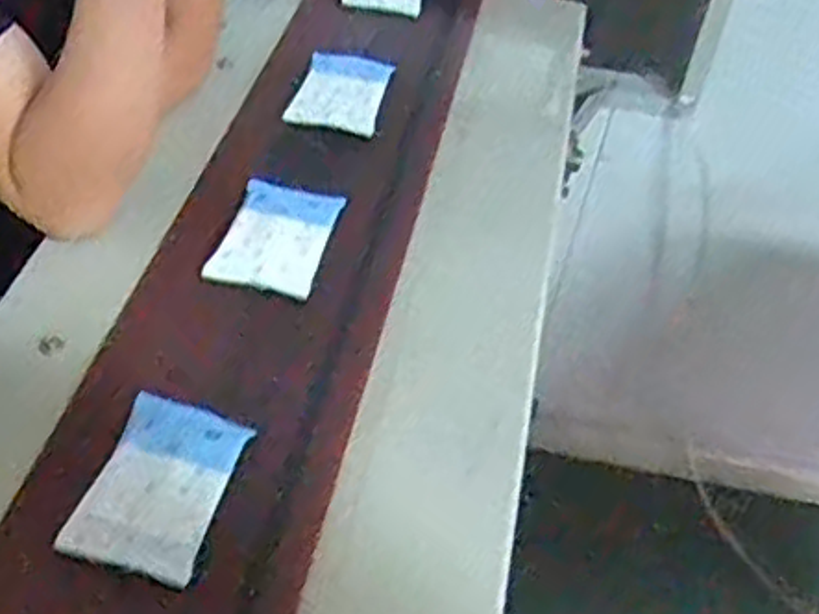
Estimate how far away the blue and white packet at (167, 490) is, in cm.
68.1
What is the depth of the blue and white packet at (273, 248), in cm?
87.6
